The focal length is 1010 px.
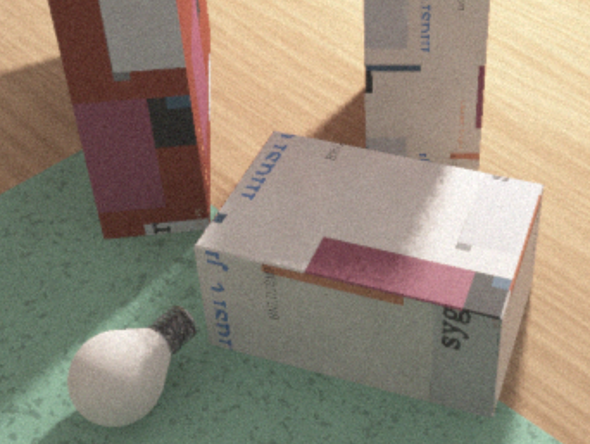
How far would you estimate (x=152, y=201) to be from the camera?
1.671 ft

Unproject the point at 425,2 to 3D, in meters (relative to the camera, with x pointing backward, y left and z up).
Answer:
(-0.473, -0.062, 0.105)

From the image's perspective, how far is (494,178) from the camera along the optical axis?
0.45 metres

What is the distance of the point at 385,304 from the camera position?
0.41 meters

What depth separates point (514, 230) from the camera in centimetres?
42.1

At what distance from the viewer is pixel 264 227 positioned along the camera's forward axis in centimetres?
43.2

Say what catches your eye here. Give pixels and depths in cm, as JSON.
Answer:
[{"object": "bulb", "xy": [126, 368], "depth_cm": 41.6}]

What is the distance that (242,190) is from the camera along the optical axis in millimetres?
451

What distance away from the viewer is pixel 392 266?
0.41 m

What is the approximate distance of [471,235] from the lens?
16.54 inches
